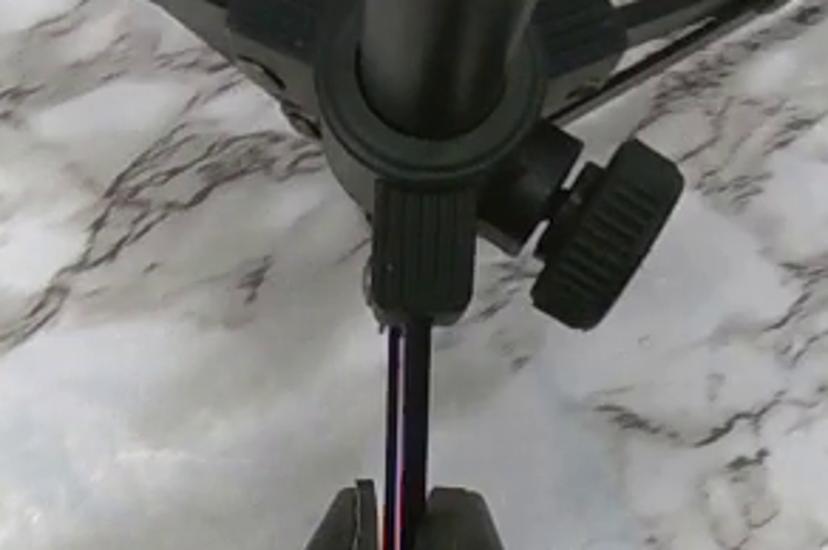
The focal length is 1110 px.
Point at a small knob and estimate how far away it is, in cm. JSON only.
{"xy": [605, 228], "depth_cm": 13.5}
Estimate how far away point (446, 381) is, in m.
0.18
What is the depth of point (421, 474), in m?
0.14
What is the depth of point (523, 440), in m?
0.18
